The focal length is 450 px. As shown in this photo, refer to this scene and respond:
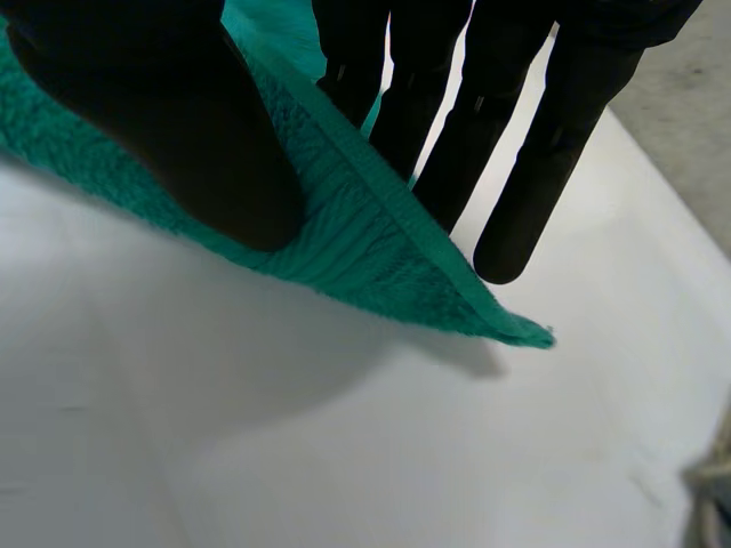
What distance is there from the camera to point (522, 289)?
0.20 metres

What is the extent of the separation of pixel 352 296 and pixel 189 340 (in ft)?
0.16

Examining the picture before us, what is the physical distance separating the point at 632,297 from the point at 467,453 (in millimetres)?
181

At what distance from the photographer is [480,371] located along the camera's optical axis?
15.8 centimetres

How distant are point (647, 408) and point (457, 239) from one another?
0.12m

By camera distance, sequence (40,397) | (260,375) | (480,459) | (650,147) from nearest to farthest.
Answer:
1. (40,397)
2. (260,375)
3. (480,459)
4. (650,147)

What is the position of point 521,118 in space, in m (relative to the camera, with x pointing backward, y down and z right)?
(-0.308, -0.105, 0.110)

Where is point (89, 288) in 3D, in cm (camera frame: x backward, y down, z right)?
(-10.2, 0.4, -6.2)

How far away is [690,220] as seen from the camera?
44.6cm

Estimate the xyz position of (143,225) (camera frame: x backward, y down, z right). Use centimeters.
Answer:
(-11.7, -1.2, -5.7)

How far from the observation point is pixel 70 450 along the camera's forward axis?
0.09 metres

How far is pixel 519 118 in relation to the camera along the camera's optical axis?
0.30 meters

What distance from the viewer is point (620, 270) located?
27.3 cm

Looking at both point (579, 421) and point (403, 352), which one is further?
point (579, 421)

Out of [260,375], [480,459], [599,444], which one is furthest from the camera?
[599,444]

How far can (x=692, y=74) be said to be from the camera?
44.3 centimetres

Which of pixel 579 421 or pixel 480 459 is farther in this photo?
pixel 579 421

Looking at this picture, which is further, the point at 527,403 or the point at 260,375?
the point at 527,403

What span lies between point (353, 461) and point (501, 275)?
0.07m

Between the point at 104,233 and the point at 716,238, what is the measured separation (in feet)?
1.80

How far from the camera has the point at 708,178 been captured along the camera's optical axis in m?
0.45

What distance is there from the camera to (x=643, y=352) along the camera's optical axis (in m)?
0.23
